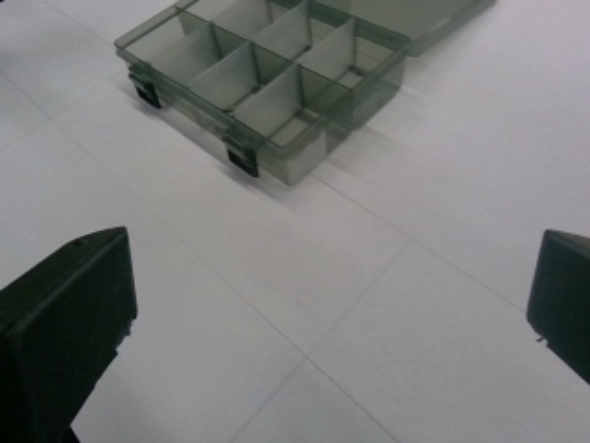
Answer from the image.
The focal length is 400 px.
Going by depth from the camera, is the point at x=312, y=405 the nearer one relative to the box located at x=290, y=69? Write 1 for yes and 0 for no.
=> 1
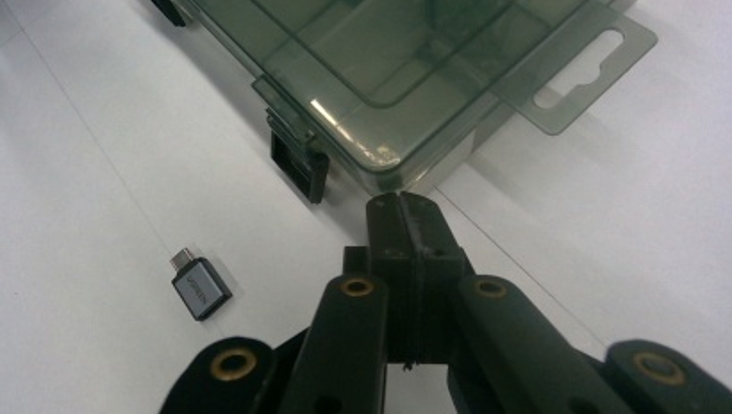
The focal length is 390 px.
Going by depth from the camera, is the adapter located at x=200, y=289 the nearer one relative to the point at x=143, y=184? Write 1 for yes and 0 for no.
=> 1
